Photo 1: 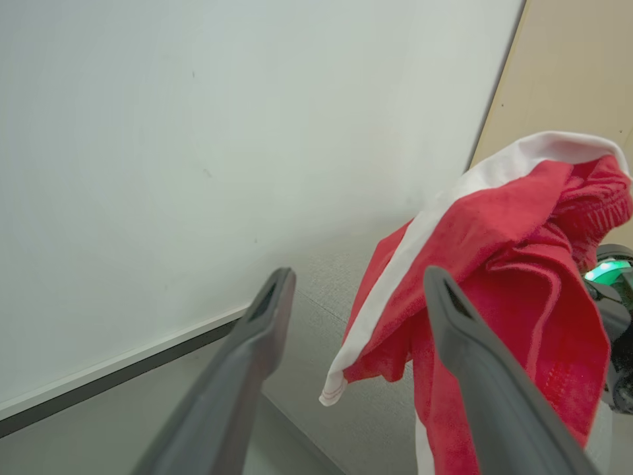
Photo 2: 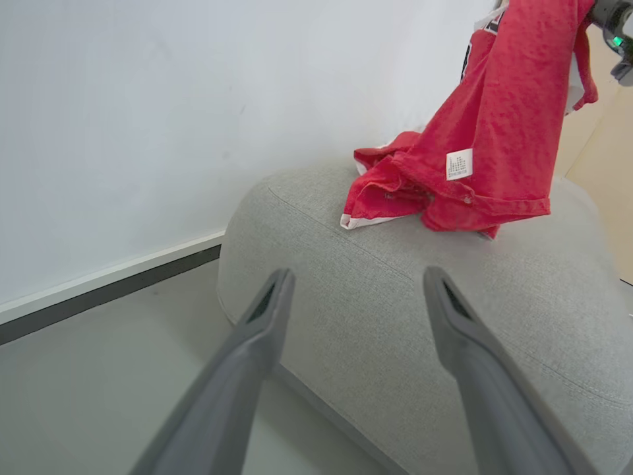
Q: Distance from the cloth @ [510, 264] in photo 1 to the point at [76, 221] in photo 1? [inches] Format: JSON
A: {"estimate_in": 22.7}
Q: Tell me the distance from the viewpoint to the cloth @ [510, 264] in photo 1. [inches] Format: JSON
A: {"estimate_in": 4.8}
